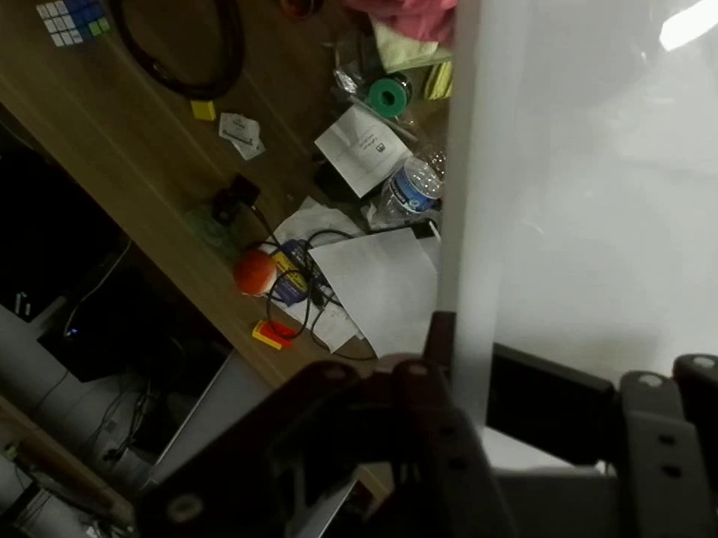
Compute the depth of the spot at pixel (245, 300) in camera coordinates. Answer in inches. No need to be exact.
Around 43 inches
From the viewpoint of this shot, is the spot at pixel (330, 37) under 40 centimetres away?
Nope
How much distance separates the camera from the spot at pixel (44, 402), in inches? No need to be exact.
Around 99 inches
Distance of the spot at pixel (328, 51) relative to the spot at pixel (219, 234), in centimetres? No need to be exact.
Around 37 centimetres
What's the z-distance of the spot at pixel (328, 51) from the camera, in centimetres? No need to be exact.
Around 69 centimetres
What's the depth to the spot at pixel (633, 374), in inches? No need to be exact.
Around 5 inches
